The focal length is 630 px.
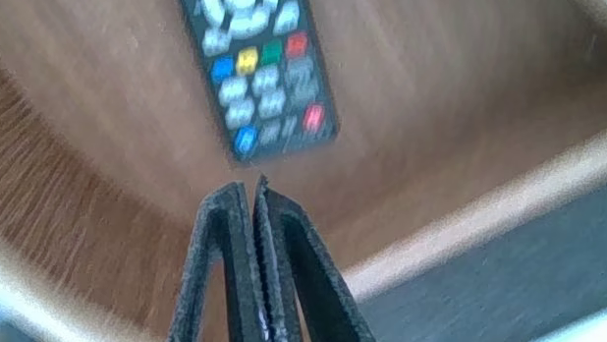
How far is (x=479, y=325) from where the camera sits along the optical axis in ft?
2.071

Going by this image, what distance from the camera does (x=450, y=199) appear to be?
27.5 cm

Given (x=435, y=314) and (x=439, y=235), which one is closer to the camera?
(x=439, y=235)

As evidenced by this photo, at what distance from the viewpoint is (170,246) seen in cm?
28.9

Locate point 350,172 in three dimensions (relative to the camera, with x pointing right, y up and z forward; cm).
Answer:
(2.0, -0.1, 30.2)

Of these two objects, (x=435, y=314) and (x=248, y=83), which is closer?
(x=248, y=83)

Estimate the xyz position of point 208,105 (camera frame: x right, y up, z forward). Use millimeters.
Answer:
(-43, 29, 283)

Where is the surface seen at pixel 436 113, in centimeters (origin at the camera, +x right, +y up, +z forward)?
(5.7, 2.5, 29.8)

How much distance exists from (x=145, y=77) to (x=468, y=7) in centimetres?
13.9

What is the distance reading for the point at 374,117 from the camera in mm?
296

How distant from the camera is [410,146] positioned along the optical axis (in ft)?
0.991

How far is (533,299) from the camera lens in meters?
0.635

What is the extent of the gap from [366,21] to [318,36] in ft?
0.068

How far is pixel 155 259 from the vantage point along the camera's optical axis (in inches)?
10.87

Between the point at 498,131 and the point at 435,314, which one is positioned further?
the point at 435,314

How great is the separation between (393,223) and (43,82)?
0.542ft

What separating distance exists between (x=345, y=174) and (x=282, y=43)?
6.8 centimetres

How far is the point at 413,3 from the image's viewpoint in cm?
28.1

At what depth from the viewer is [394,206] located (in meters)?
0.294

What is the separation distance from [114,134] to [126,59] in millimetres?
34

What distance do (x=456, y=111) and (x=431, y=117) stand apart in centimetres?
1.1
